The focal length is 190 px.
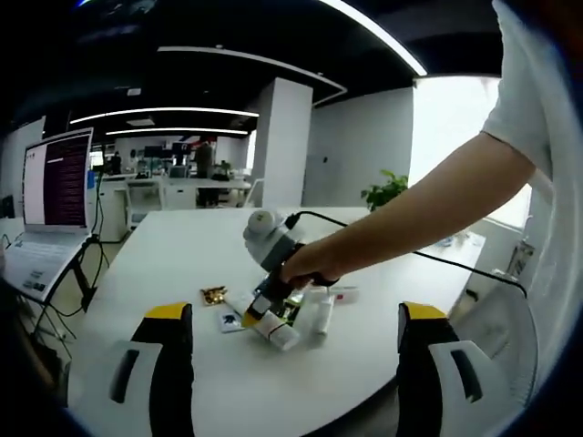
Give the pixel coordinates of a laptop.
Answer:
(46, 206)

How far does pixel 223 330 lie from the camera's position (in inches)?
11.39

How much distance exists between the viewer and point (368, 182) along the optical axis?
291.1cm

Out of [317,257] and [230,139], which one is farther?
[230,139]

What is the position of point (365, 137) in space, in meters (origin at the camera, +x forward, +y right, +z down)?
(2.868, 1.169, -1.351)

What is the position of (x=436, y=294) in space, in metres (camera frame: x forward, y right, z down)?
(0.422, 0.415, 0.225)

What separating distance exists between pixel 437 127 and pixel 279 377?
2.874 m

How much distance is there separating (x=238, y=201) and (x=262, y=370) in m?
3.381

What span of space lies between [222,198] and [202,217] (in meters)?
2.761

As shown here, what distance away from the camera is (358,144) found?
301.4 centimetres

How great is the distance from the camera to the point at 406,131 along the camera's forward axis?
2.229m

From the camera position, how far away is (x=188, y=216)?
36.62 inches

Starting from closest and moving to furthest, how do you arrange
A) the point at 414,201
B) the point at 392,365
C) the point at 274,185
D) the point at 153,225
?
the point at 414,201 < the point at 392,365 < the point at 153,225 < the point at 274,185

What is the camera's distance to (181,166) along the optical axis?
11.598 feet

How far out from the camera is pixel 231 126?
528.2 cm

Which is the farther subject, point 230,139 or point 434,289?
point 230,139

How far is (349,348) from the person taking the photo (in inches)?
10.84

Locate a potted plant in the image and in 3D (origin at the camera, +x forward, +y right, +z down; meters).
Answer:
[387,194], at (1.032, 0.537, -0.138)

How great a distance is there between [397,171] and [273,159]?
1.898 meters
